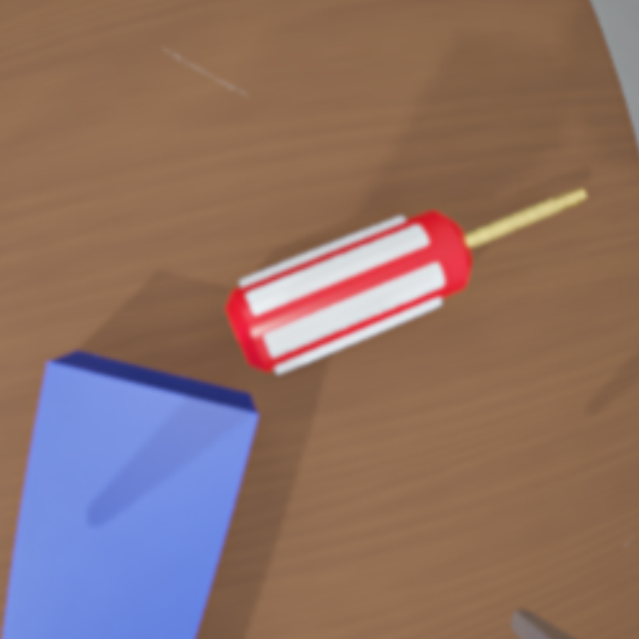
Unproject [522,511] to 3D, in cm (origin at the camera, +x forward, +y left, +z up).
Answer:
(15.1, -5.9, -5.2)

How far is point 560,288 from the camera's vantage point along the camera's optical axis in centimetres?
15.0

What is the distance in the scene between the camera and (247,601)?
13.8 cm

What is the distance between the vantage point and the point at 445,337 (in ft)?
0.472

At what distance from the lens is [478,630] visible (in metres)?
0.151

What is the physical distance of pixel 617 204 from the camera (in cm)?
15.2

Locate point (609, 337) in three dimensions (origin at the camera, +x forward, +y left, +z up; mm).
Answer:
(153, -84, -4)

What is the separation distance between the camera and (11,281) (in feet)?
0.406

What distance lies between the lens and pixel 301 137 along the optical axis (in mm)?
135

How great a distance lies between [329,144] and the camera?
13.7 centimetres

